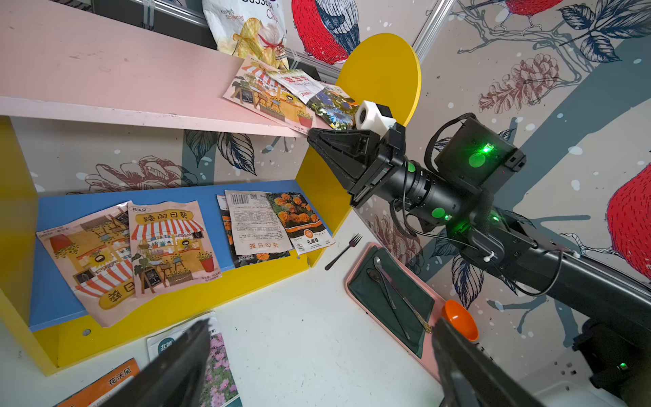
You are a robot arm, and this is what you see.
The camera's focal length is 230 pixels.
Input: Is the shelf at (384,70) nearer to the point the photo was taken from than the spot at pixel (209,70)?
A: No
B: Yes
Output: A
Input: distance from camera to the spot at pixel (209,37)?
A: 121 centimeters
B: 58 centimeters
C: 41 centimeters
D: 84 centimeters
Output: C
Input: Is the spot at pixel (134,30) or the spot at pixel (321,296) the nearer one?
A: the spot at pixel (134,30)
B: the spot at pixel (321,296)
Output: A
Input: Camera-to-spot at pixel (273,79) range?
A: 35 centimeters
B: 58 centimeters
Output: A
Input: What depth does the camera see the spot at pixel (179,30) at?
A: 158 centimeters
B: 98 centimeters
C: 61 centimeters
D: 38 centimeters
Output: D
